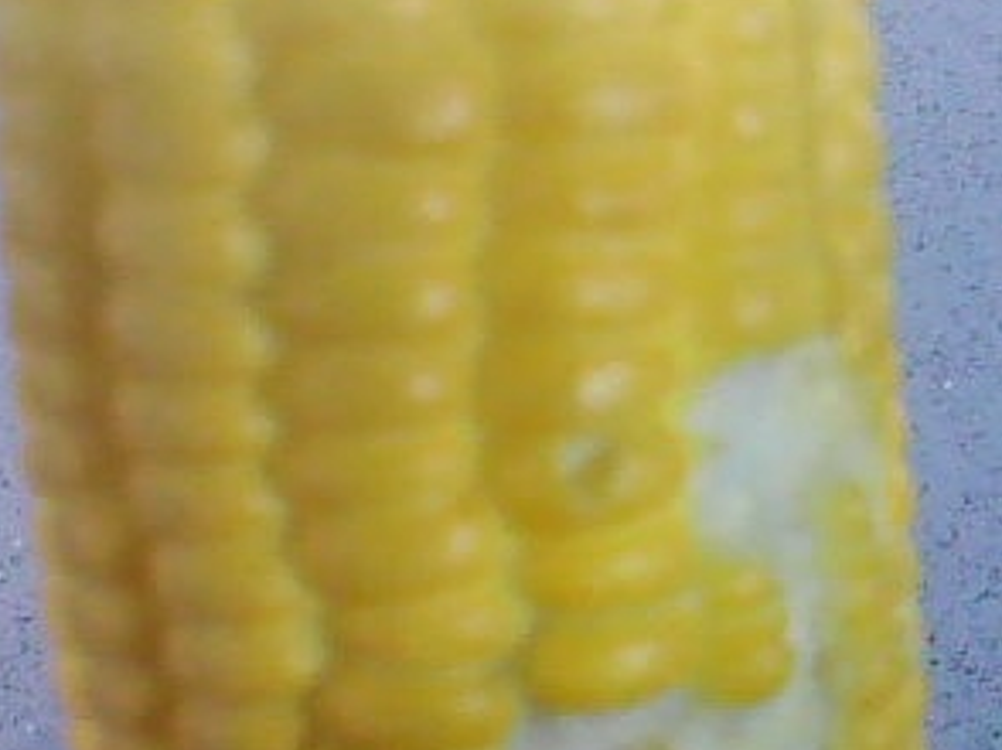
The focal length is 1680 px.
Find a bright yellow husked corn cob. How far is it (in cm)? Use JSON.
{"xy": [444, 233], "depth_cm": 7.4}
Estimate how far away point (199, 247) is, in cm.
7.4
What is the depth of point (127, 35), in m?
0.07
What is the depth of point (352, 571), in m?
0.08
